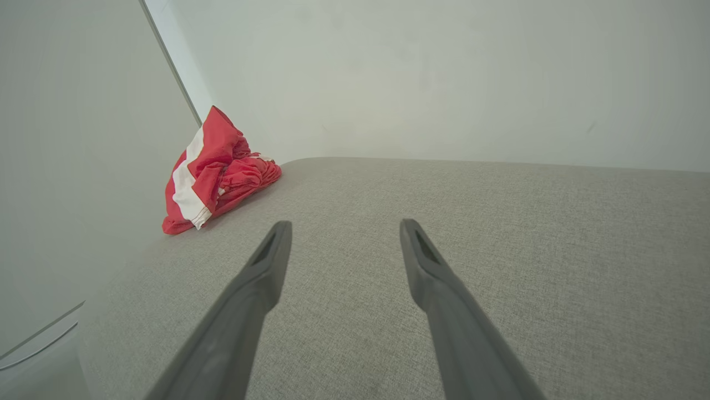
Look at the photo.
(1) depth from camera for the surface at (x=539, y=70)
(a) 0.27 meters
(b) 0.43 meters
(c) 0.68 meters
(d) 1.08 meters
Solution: b
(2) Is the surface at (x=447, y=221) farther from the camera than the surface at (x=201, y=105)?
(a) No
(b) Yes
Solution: a
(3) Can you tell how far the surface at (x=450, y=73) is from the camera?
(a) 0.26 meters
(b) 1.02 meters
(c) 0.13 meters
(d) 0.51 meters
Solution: d
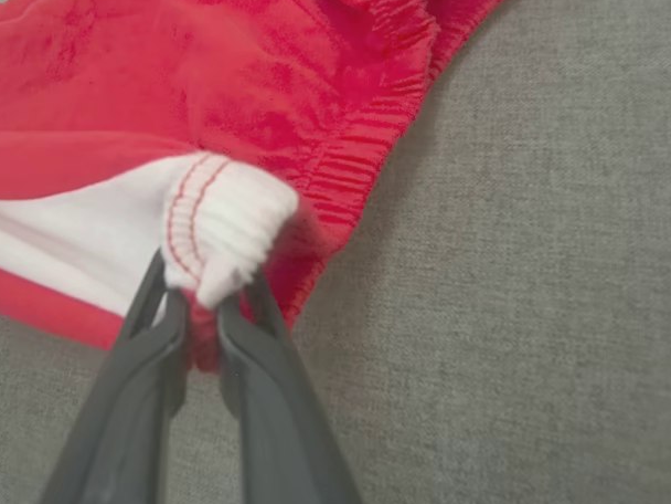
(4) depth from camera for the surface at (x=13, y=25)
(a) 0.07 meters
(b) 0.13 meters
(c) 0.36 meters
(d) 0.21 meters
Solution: d
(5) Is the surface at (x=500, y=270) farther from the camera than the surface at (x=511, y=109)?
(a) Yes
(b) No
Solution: b
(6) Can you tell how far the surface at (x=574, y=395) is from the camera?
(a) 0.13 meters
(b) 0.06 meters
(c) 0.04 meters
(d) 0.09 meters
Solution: a
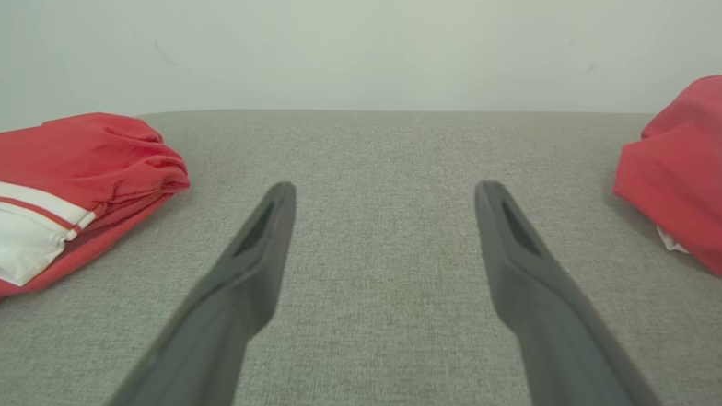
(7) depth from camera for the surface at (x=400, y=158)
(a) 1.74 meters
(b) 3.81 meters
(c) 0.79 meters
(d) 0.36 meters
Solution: d
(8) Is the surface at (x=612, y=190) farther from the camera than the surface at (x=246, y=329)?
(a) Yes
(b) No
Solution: a
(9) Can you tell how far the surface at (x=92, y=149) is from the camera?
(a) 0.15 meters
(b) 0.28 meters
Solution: b
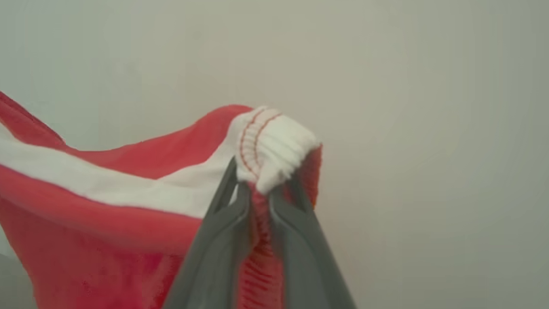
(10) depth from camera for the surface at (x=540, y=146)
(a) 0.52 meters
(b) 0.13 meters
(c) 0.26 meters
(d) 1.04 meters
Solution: c
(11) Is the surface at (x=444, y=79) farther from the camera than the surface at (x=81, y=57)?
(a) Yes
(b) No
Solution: b
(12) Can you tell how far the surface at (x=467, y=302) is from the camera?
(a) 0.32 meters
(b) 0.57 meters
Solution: a
